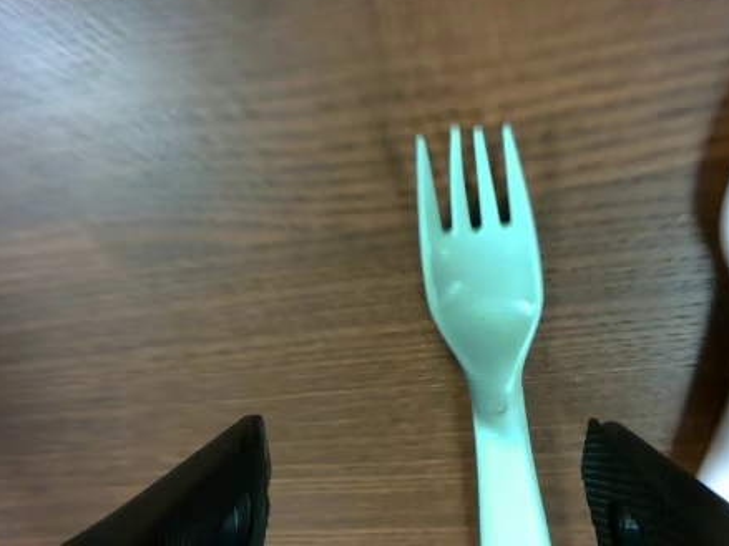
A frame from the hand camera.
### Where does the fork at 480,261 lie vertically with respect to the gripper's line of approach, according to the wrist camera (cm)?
up: 1.9 cm

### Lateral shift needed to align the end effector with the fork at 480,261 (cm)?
right: 0.9 cm

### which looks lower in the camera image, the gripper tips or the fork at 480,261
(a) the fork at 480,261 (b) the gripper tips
(b)

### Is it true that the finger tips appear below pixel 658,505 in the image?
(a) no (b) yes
(a)

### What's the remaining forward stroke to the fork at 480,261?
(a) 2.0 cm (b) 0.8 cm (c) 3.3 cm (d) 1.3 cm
(c)

